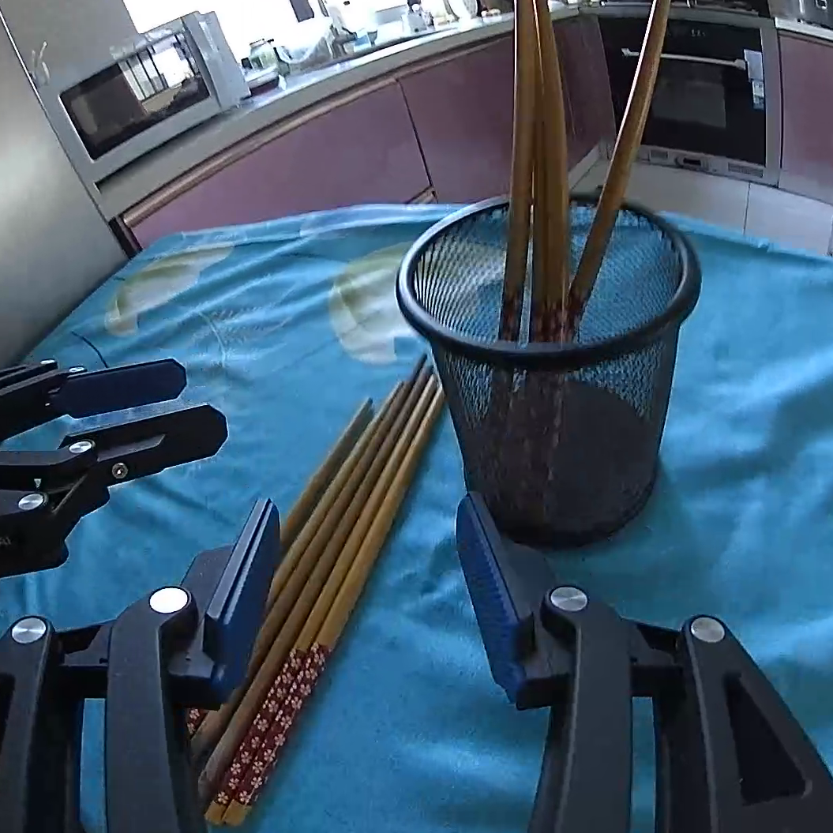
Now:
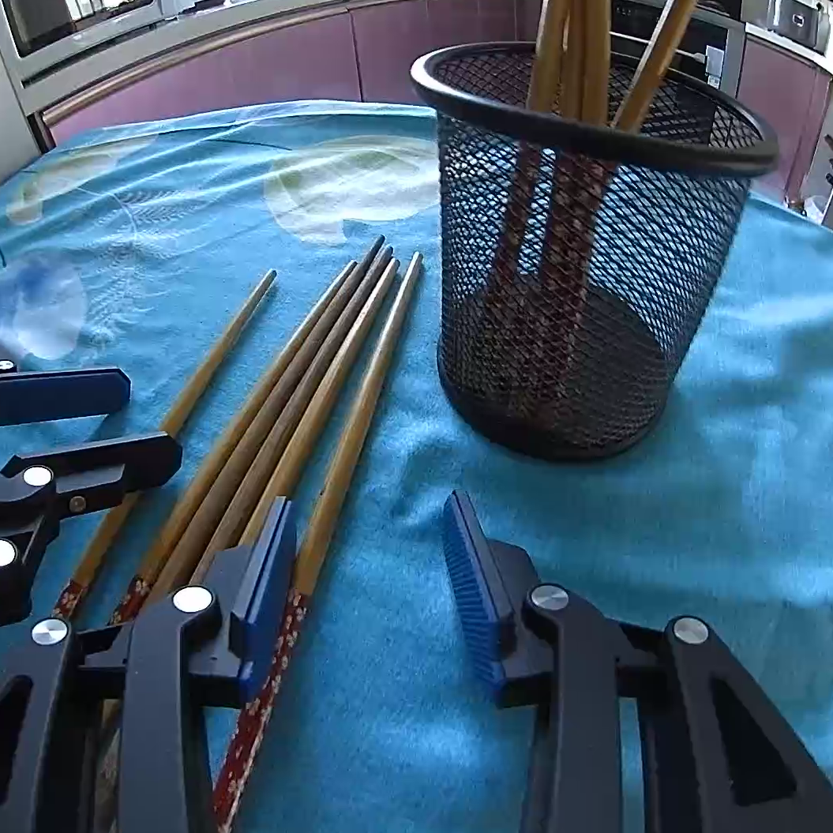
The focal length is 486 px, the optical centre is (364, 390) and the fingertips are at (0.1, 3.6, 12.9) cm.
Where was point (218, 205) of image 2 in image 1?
[291, 325]
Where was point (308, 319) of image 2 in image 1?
[364, 436]
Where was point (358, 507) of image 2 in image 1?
[390, 586]
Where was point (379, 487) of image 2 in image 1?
[412, 572]
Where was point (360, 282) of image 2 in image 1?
[406, 398]
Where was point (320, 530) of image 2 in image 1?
[347, 594]
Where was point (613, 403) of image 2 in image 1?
[600, 493]
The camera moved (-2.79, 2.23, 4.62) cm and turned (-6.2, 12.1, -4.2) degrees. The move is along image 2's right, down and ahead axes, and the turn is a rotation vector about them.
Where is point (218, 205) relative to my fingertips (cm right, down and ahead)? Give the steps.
In image 1: (291, 325)
Lens distortion: too large to triangulate
Estimated depth ≈ 26.0 cm
Right of the camera ≈ -8.5 cm
Down from the camera ≈ -10.8 cm
Offset = (right, down, depth) - fingertips = (-8.5, -10.8, 26.0) - (0.1, 3.6, 12.9) = (-8.6, -14.4, 13.1) cm
Between the fingers? no
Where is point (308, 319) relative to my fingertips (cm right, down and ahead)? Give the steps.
In image 1: (364, 436)
Lens distortion: small
Without the rotation = (364, 436) rotated by (6.2, -12.1, 4.2) degrees = (259, 380)
Parallax in y = 380 - 319 = 61 px
Pixels from centre = 380 - 390 = -10 px
Depth = (focal length * move down - pixels from centre * move ahead) / parallax = (486 * 2.23 - (-10) * 4.62) / 61 = (1083.78 - (-46.2)) / 61 = 1129.98 / 61 = 18.5 cm
Right of the camera = (x - centre x) * depth / focal length = (308 - 364) * 18.5 / 486 = -2.1 cm
Down from the camera = (y - centre y) * depth / focal length = (319 - 390) * 18.5 / 486 = -2.7 cm
Offset = (right, down, depth) - fingertips = (-2.1, -2.7, 18.5) - (0.1, 3.6, 12.9) = (-2.2, -6.3, 5.6) cm
Between the fingers? no
